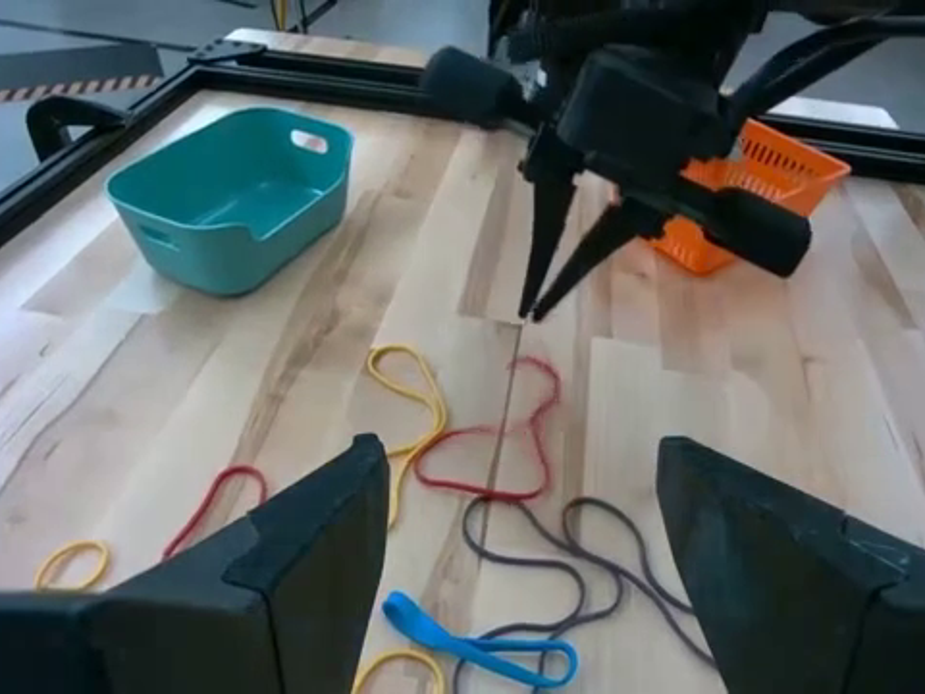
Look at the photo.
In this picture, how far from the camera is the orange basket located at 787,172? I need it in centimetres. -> Looks like 50.3 cm.
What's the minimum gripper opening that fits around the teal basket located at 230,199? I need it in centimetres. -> 16.1 cm wide.
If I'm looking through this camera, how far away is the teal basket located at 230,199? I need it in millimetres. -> The depth is 475 mm.
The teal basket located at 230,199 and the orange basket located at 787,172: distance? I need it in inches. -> Roughly 17.4 in in a straight line.
